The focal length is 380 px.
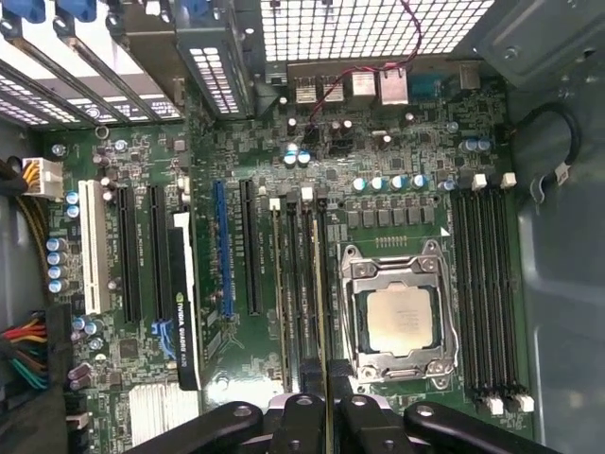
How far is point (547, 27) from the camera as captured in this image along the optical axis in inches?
6.69

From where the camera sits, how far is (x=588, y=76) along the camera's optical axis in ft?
0.635

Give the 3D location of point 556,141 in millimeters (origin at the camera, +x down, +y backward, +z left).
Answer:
(-54, -221, -152)

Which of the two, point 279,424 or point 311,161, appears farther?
point 311,161

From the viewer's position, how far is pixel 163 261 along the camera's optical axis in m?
0.249

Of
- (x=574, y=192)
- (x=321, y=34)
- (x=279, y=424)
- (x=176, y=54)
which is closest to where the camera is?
(x=279, y=424)

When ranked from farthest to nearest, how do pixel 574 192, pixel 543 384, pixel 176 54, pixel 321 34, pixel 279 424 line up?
pixel 543 384 → pixel 574 192 → pixel 321 34 → pixel 176 54 → pixel 279 424

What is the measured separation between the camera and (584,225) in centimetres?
20.9

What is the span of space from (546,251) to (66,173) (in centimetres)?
32.3

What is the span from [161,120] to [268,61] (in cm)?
8.5

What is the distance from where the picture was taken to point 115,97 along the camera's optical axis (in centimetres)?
21.1

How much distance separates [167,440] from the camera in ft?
0.301

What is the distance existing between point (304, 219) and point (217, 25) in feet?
0.439

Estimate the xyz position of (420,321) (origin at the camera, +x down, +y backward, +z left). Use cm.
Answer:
(6.0, -25.0, -7.9)

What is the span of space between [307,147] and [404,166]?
0.225 feet

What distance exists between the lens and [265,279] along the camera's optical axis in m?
0.254

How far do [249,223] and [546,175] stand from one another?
0.193m

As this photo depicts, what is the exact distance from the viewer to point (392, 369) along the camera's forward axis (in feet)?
0.823

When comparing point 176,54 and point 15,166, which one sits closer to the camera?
point 176,54

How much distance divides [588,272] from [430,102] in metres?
0.145

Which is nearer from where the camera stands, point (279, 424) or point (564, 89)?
point (279, 424)

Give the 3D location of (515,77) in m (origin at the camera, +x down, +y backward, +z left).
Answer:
(-0.088, -0.210, -0.121)

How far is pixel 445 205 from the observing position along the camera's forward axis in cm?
26.0
